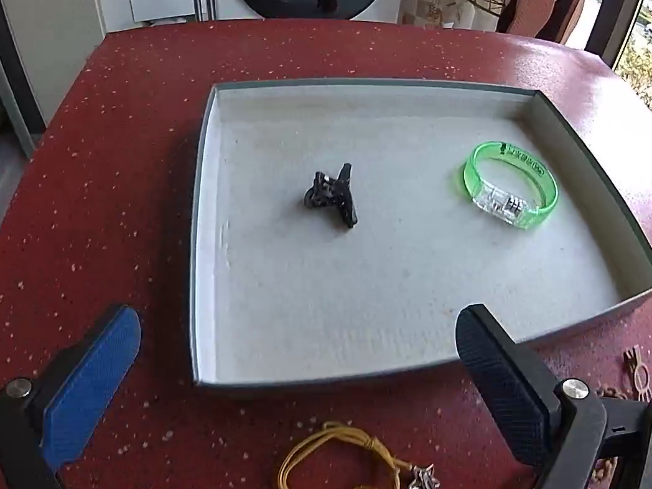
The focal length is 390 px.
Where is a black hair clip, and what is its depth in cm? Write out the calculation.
Pixel: (329, 190)
Opposite edges: (303, 201), (351, 195)
Size in the image = √((351 − 303)² + (201 − 195)²) = 48 px
Actual size ≈ 3.0 cm
Depth = focal length × actual size / size in the image = 390 × 3.0 / 48 = 24.4 cm
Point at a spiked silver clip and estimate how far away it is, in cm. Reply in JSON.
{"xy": [422, 485], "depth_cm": 12.9}
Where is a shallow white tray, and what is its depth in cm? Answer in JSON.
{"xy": [294, 297], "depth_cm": 19.8}
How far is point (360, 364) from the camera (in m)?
0.17
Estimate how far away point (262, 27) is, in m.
0.42
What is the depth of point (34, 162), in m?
0.27
